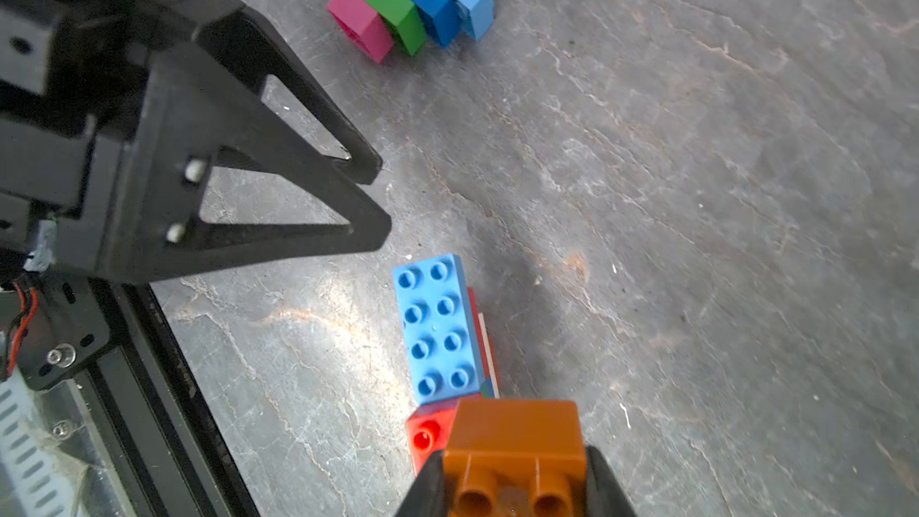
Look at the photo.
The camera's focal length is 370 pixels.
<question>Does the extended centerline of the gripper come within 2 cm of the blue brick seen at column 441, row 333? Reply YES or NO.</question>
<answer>NO</answer>
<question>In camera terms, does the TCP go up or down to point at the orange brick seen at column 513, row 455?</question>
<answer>up</answer>
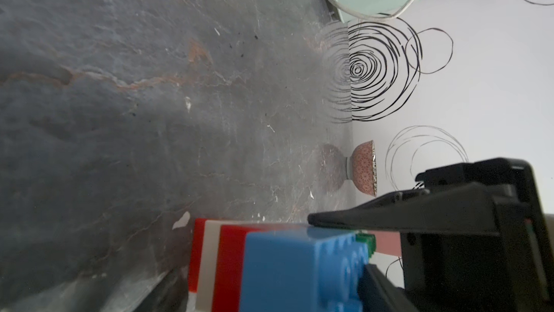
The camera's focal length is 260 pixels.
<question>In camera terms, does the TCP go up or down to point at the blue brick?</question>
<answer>up</answer>
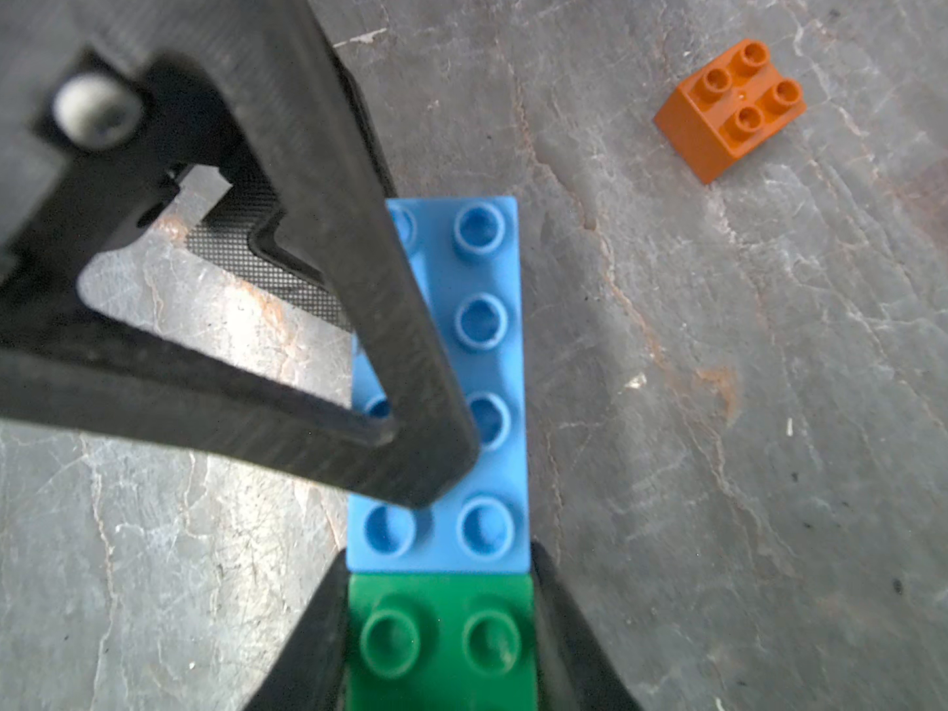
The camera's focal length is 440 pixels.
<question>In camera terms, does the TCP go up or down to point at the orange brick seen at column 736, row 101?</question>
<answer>up</answer>
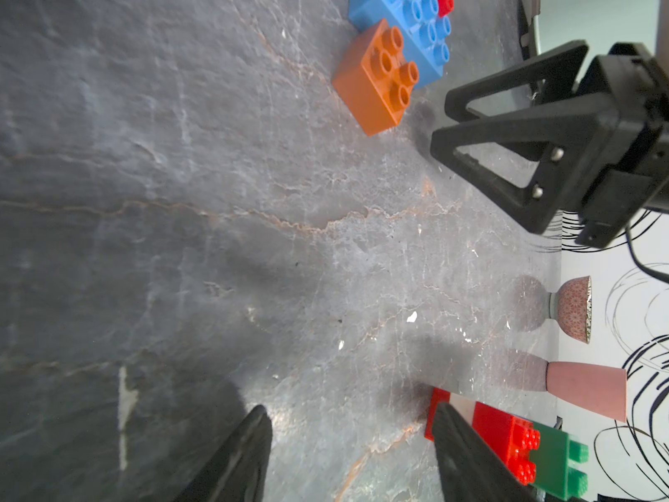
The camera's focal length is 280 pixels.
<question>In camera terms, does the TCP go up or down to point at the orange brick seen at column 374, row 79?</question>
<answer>up</answer>
